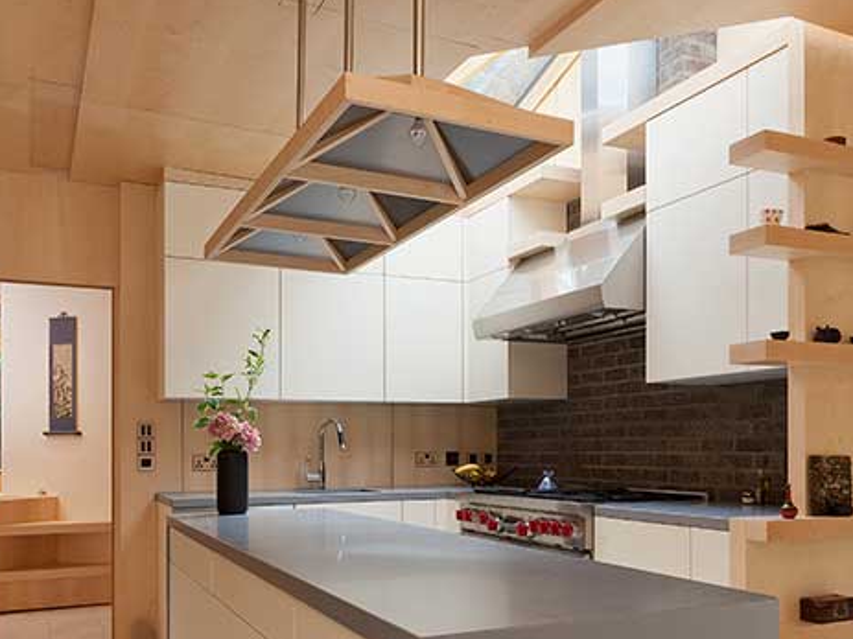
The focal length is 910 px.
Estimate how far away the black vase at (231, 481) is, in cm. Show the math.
Edges: (232, 448), (231, 515)
Real size ≈ 24.8 cm
Size in pixels = √((232 − 231)² + (515 − 448)²) = 67 px
Distance = focal length × real size ÷ size in pixels = 910 × 24.8 ÷ 67 = 336.8 cm
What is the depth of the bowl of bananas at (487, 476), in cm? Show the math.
Edges: (454, 474), (514, 470)
Real size ≈ 35.1 cm
Size in pixels = √((514 − 454)² + (474 − 470)²) = 60 px
Distance = focal length × real size ÷ size in pixels = 910 × 35.1 ÷ 60 = 532.4 cm
